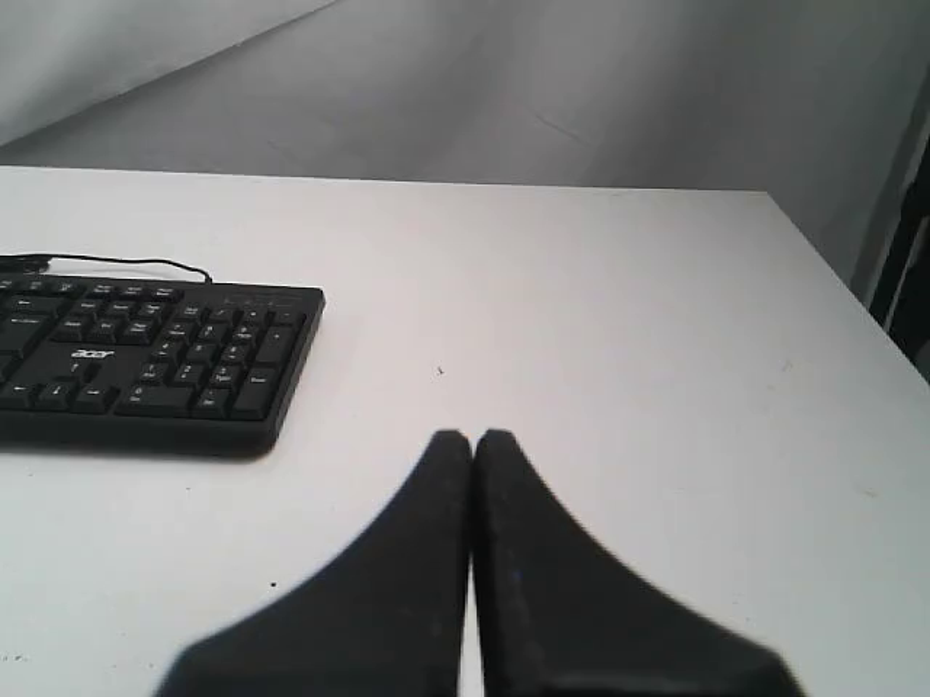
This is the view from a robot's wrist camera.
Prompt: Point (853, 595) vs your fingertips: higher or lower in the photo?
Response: Lower.

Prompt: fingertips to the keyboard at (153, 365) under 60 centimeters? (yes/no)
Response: Yes.

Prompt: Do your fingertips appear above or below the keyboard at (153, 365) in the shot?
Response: Below.

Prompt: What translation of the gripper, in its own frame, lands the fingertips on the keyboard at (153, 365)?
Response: Left 15.9 centimeters, down 7.8 centimeters, forward 24.1 centimeters.

